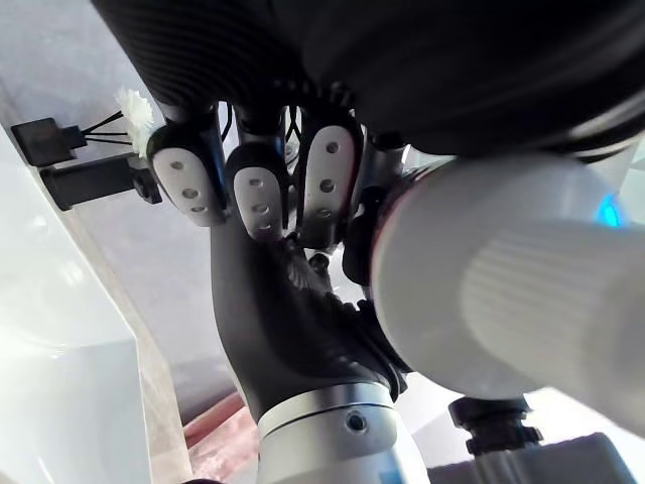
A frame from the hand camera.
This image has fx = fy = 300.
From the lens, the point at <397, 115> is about 6 centimeters away.
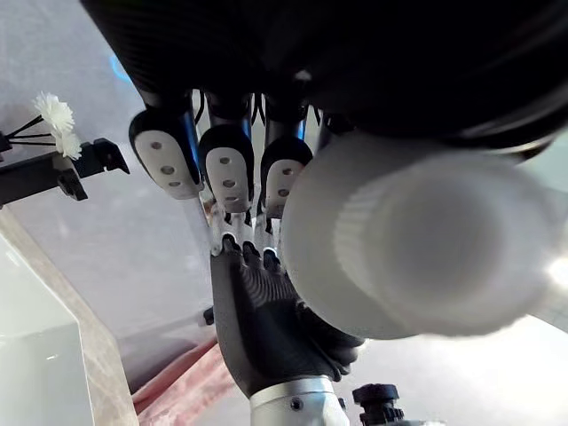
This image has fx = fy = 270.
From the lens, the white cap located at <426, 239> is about 6 centimeters away.
